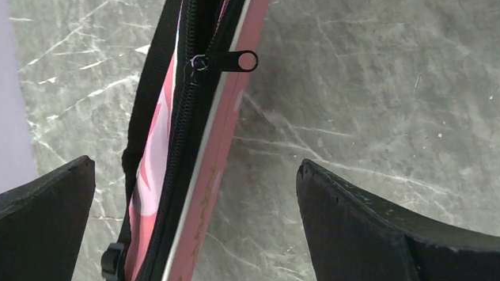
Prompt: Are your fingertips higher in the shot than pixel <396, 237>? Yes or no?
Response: yes

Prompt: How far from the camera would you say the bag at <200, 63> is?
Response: approximately 5.5 inches

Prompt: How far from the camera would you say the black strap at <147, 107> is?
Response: approximately 8.1 inches

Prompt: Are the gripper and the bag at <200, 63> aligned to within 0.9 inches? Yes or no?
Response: no

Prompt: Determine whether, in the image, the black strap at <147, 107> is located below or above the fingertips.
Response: above

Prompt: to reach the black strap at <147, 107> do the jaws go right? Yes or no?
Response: no

